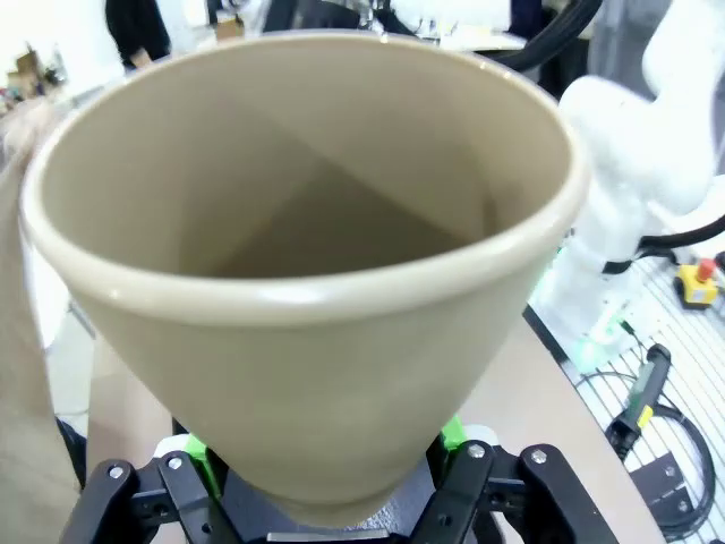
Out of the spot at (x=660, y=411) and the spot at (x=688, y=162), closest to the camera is the spot at (x=688, y=162).
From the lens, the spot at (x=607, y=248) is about 50.7 centimeters away.
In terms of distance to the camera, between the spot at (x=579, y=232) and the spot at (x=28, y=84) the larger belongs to the spot at (x=28, y=84).
